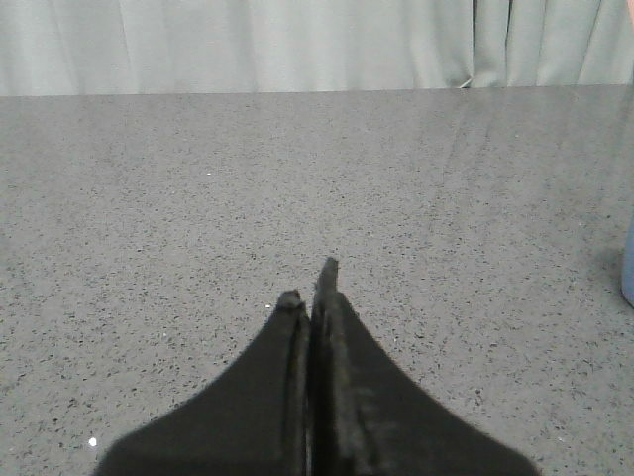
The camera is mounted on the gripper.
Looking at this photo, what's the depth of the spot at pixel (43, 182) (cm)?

51.3 centimeters

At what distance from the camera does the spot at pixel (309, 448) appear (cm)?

9.3 centimeters

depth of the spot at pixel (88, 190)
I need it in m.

0.499 meters

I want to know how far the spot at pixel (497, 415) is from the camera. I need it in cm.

27.7 centimeters

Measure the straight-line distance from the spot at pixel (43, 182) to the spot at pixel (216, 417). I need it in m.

0.529 meters

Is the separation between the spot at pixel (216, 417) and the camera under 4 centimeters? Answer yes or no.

no

